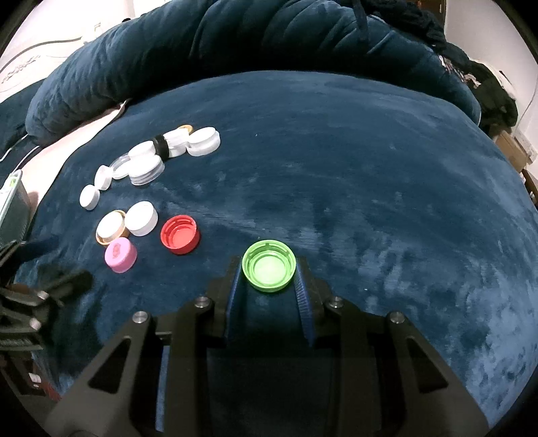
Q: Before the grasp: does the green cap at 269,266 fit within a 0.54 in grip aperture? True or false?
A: False.
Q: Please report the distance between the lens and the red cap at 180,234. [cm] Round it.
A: 15 cm.
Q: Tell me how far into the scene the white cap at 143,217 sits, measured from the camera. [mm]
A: 156 mm.
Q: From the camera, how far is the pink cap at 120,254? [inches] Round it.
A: 5 in.
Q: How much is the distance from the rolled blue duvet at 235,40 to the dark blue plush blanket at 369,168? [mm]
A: 438 mm.
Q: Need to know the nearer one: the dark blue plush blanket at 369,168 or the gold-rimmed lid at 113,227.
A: The gold-rimmed lid.
